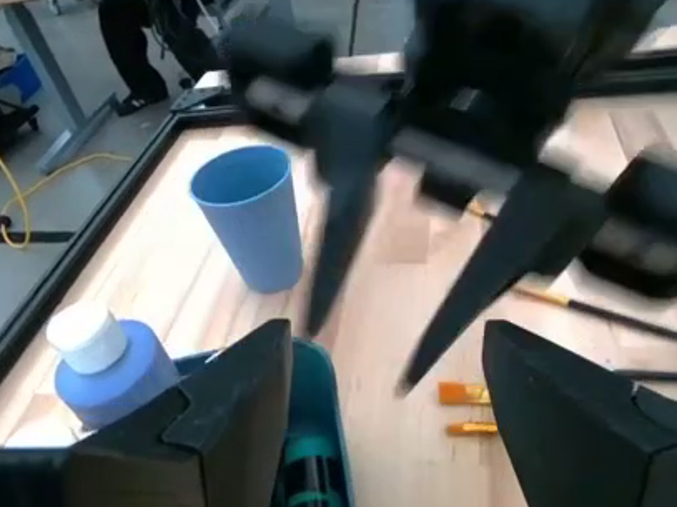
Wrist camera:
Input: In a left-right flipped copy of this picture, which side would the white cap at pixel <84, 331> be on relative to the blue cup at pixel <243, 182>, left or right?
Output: right
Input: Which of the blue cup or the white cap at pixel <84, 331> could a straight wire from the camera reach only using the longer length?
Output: the blue cup
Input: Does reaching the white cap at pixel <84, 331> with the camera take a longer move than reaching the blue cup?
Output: no
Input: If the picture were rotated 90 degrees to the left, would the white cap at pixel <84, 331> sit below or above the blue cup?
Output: below
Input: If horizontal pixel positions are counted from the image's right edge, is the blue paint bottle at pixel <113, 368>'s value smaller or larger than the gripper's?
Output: larger
